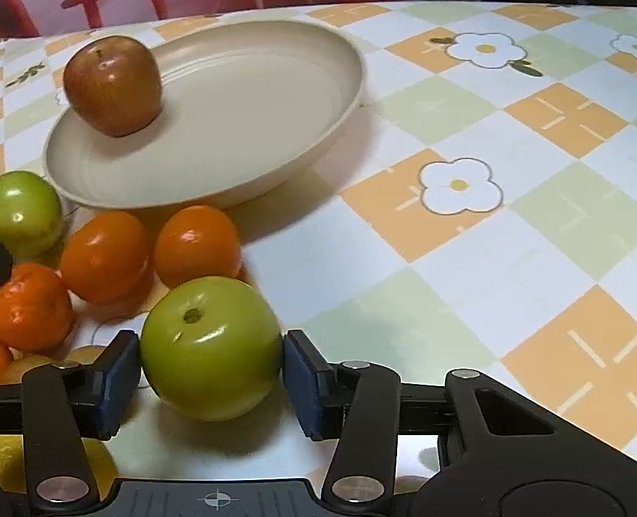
Looking at the point at (529, 161) and the point at (201, 455), what sits nearer the lens is the point at (201, 455).
In the comparison between the point at (97, 403) and the point at (463, 505), the closer to the camera is the point at (463, 505).
In camera coordinates, the point at (479, 273) has a depth of 20 cm.
As far as I can tell, the point at (510, 223) is 21 cm from the camera.
The point at (97, 403) and the point at (510, 223) are 18 cm apart.
The point at (198, 225) lies at roughly 19 cm from the camera.
